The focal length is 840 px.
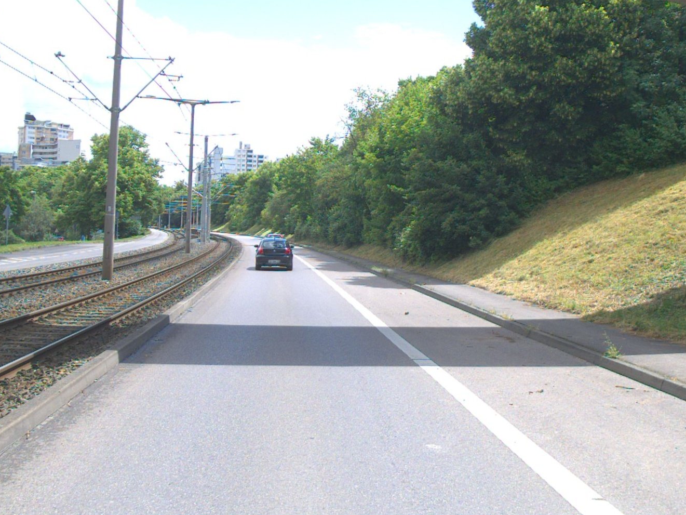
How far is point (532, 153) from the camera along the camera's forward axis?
32412mm

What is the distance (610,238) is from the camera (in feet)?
78.5

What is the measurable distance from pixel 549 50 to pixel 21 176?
5370 centimetres

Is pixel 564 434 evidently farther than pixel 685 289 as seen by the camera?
No

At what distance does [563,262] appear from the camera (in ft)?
77.8

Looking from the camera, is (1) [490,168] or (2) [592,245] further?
(1) [490,168]

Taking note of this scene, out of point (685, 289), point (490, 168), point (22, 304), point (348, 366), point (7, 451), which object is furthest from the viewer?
point (490, 168)

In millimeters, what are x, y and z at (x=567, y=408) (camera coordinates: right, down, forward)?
(2135, 1369, 8090)

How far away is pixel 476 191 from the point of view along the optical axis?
106ft

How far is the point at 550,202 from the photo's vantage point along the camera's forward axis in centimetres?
3198

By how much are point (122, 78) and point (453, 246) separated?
46.7ft

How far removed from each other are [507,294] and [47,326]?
1201 centimetres

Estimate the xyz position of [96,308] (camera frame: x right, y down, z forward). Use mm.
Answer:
(-5575, 1111, 18779)

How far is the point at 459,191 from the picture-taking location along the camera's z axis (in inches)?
1230

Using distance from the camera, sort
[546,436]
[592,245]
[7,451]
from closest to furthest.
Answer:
1. [7,451]
2. [546,436]
3. [592,245]

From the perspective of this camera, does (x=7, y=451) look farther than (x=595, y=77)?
No

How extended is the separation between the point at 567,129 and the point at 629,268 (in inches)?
465

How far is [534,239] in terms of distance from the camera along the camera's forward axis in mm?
27775

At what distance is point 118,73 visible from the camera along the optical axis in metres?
27.6

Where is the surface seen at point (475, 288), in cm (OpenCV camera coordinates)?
(391, 86, 2500)

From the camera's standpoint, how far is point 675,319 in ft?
47.2

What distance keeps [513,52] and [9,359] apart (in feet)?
79.9

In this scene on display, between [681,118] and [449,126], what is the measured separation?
26.6 ft
